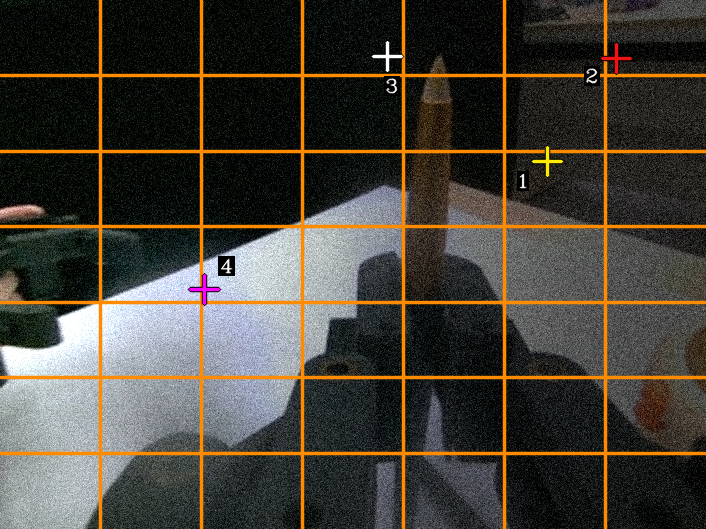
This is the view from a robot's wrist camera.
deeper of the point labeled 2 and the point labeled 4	the point labeled 2
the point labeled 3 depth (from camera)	1187 mm
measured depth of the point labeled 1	1685 mm
